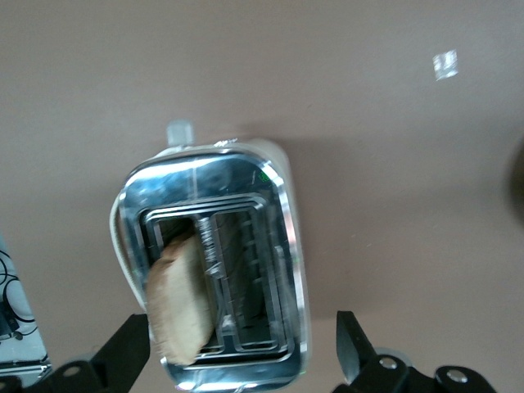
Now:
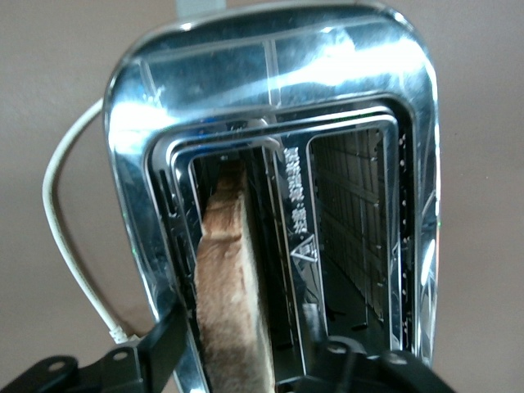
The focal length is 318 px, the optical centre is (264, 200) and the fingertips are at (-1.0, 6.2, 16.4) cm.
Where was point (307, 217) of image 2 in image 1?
[216, 252]
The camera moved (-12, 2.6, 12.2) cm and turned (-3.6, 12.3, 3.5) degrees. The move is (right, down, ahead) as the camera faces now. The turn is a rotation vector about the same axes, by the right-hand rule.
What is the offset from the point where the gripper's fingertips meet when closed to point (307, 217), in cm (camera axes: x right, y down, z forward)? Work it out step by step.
Same point in image 1: (216, 252)
Lens distortion: small
With the camera's turn undone = (216, 252) rotated by (3.6, -12.3, -3.5) degrees = (146, 239)
Disparity in x = 146 - 307 = -161 px
Pixels from centre = 146 - 264 = -118 px
Depth = (focal length * move right - pixels from centre * move ahead) / disparity = (318 * (-12) - (-118) * 12.2) / (-161) = (-3816 - (-1439.6)) / (-161) = -2376.4 / (-161) = 14.8 cm
Right of the camera = (x - centre x) * depth / focal length = (307 - 264) * 14.8 / 318 = 2.0 cm
Down from the camera = (y - centre y) * depth / focal length = (217 - 200) * 14.8 / 318 = 0.8 cm
From the fingertips = (right, down, depth) - fingertips = (2.0, 0.8, 14.8) - (-1.0, 6.2, 16.4) = (3.0, -5.4, -1.6) cm
Is that point where the fingertips would close? no
